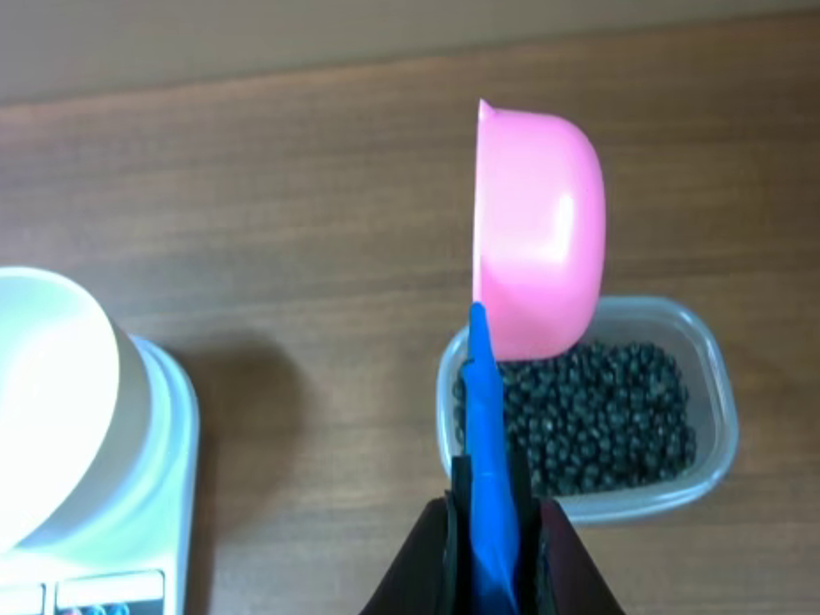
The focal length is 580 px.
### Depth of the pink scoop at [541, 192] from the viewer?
The pink scoop at [541, 192] sits about 13.0 centimetres away.

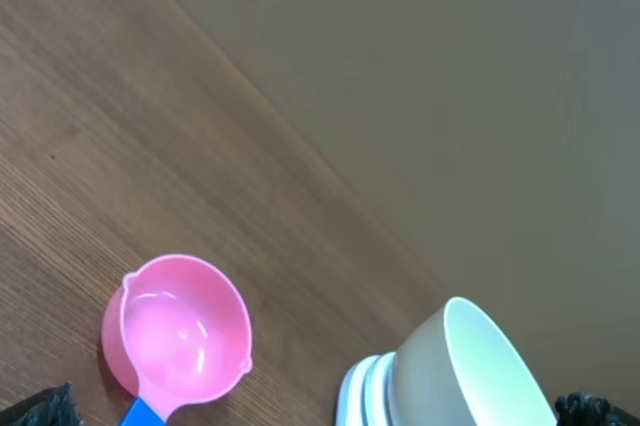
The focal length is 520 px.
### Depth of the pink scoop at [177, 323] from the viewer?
The pink scoop at [177, 323] sits about 28.1 centimetres away.

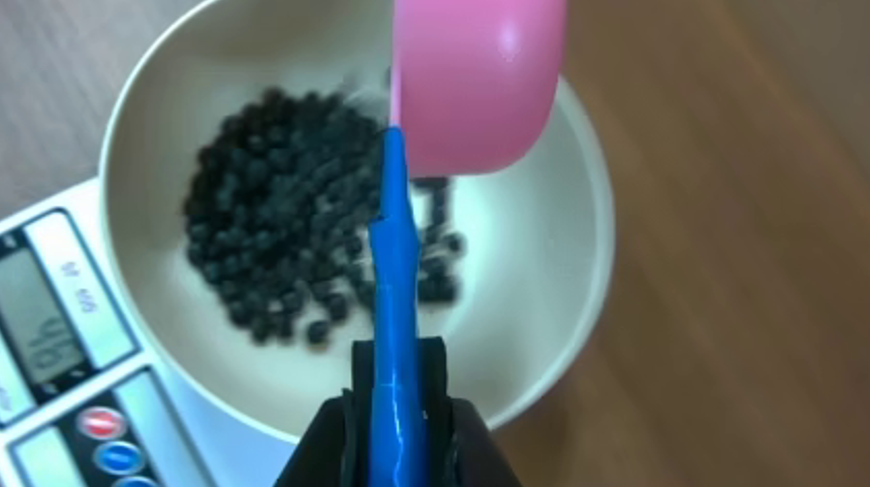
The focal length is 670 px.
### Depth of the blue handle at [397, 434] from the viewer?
The blue handle at [397, 434] sits about 7.6 centimetres away.

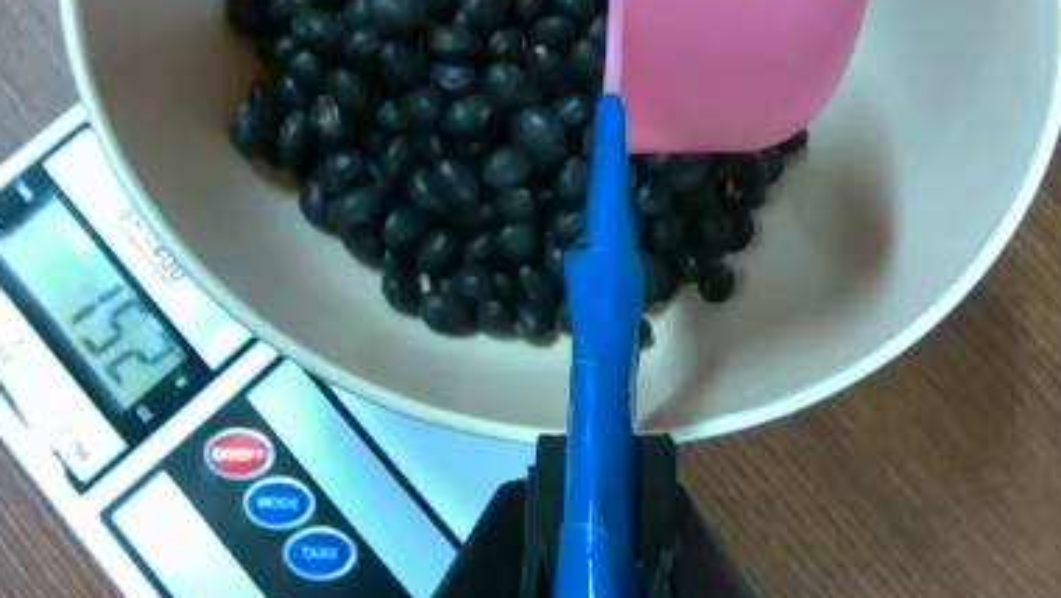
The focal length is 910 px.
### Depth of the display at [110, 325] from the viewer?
The display at [110, 325] sits about 20.5 centimetres away.

